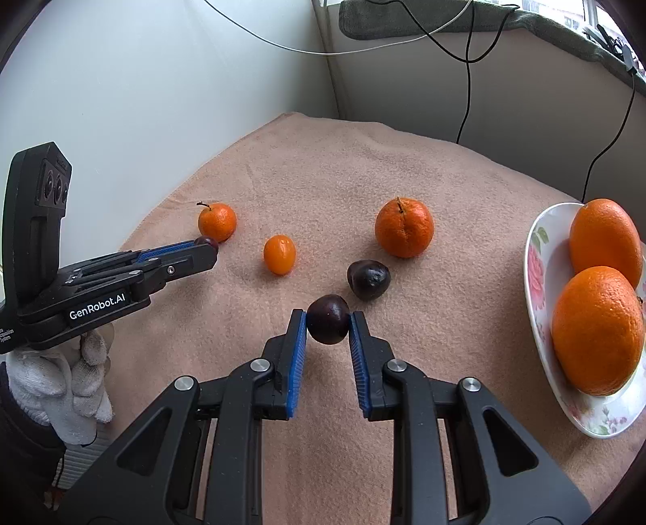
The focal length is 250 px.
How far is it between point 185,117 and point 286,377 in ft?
1.069

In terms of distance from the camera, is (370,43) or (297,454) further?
(370,43)

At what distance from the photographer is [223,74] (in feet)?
0.834

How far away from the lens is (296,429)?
11.3 centimetres

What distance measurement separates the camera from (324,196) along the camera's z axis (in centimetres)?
22.2

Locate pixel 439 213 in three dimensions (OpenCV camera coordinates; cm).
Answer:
(9.2, -3.4, 18.4)

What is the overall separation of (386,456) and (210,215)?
222 mm

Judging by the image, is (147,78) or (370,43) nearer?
(147,78)

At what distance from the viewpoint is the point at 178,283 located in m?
0.195

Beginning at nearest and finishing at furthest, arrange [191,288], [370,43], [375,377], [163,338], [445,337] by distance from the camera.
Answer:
[375,377]
[445,337]
[163,338]
[191,288]
[370,43]

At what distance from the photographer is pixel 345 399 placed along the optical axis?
0.119m

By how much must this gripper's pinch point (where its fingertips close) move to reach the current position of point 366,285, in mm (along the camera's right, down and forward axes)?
(23, -19, 11)

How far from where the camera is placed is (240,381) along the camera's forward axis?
0.069 metres

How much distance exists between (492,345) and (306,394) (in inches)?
4.50

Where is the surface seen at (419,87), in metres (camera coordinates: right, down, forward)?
(0.153, -0.272, 0.314)

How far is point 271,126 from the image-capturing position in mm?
344

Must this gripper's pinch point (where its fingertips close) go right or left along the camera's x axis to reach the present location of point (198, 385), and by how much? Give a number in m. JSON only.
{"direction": "left", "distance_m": 0.042}

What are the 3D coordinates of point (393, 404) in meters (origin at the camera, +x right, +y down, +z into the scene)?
(0.021, 0.046, 0.065)

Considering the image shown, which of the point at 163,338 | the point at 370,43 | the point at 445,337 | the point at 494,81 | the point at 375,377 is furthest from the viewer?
the point at 370,43

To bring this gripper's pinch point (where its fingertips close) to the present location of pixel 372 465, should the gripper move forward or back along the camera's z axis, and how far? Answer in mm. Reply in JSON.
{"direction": "back", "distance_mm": 36}

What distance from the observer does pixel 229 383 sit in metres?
0.067

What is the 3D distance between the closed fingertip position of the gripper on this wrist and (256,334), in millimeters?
54

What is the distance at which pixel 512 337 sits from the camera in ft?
0.381

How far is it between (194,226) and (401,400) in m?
0.249

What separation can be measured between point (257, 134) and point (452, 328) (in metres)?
0.353

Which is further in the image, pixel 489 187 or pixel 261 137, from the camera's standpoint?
pixel 261 137

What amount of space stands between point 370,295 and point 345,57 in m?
0.440
